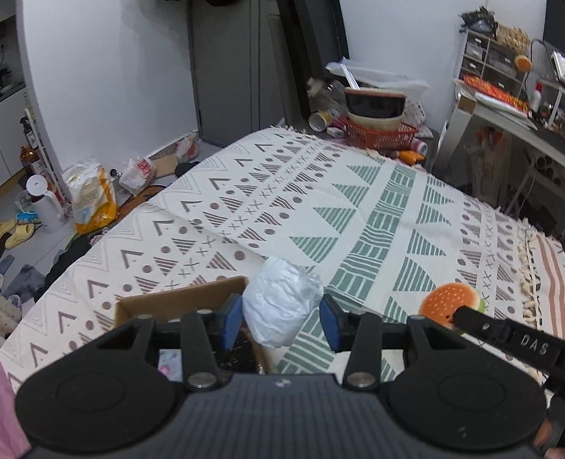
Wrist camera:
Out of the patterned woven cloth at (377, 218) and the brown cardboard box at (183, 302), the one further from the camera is the patterned woven cloth.
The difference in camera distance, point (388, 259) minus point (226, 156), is -22.6 cm.
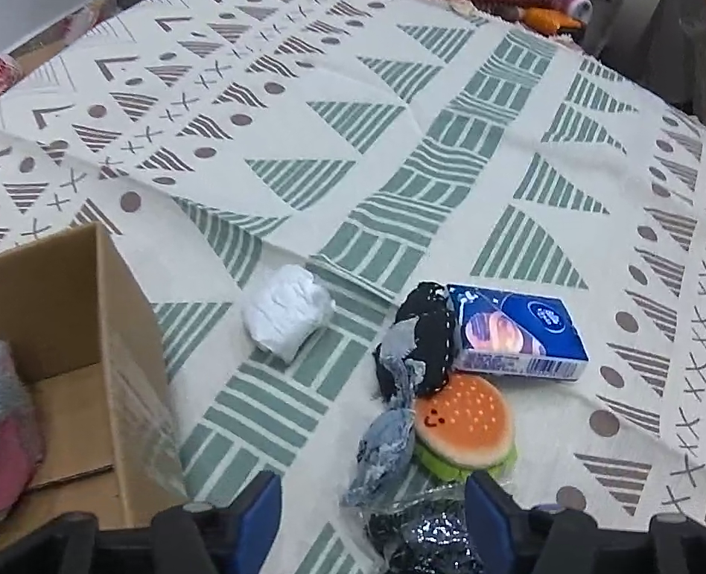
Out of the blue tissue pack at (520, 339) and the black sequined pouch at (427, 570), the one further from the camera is the blue tissue pack.
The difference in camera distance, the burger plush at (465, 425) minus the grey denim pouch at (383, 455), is 3.4 cm.
